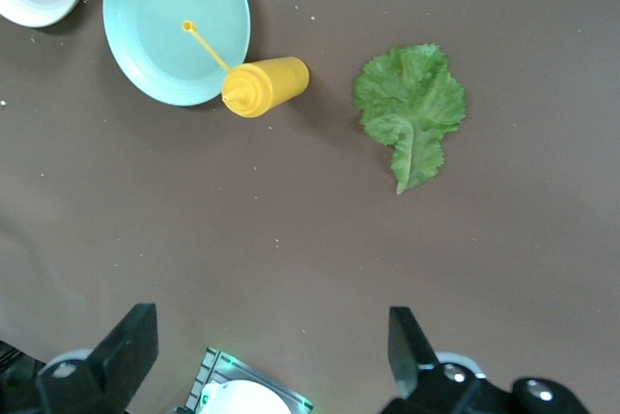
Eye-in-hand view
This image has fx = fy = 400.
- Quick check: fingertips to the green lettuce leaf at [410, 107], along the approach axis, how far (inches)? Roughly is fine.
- About 12 inches, forward only.
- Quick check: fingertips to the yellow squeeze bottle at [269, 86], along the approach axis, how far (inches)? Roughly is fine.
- About 8 inches, forward only.
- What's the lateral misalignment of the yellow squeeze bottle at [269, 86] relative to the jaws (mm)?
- Just about 17 millimeters to the left.
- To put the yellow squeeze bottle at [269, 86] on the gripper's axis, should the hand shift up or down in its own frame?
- It's up.
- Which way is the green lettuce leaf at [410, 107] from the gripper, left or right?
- Right, as far as I can tell.
